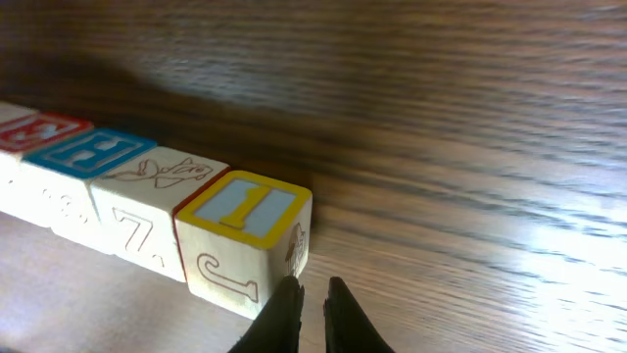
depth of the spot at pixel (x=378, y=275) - 4.4 inches
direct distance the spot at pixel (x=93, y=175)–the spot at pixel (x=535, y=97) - 4.9 inches
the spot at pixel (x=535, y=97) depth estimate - 2.8 inches
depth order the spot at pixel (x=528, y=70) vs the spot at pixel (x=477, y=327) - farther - the spot at pixel (x=477, y=327)
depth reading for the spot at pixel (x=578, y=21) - 2.4 inches
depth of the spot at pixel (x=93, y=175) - 3.9 inches
